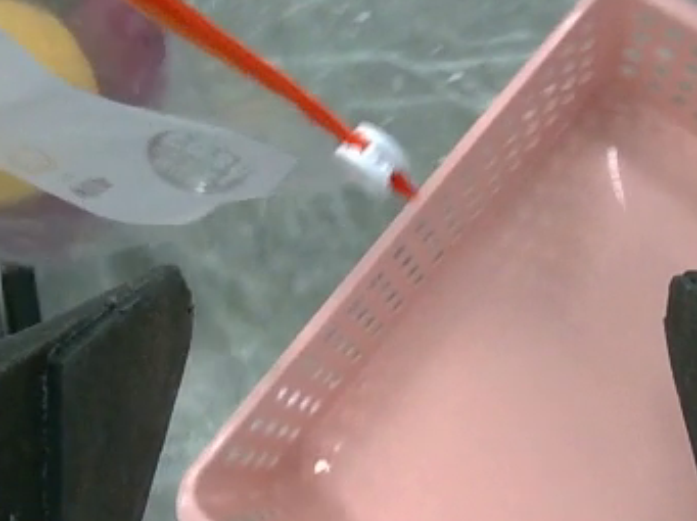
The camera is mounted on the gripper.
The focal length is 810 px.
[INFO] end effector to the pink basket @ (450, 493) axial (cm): 4.3
